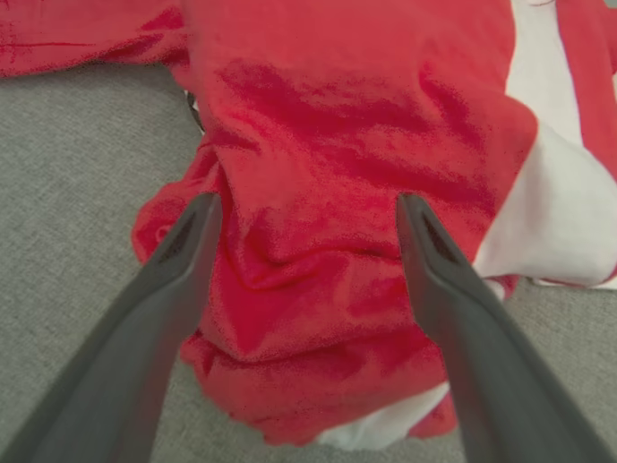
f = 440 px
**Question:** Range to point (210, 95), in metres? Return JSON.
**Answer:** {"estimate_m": 0.124}

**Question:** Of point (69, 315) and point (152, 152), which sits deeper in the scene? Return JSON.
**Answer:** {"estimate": "point (152, 152)"}

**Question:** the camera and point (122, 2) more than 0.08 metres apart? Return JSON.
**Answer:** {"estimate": true}

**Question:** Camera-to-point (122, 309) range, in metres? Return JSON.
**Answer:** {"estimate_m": 0.075}

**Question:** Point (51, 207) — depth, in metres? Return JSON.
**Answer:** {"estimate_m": 0.144}

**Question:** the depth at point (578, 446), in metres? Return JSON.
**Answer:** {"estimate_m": 0.061}

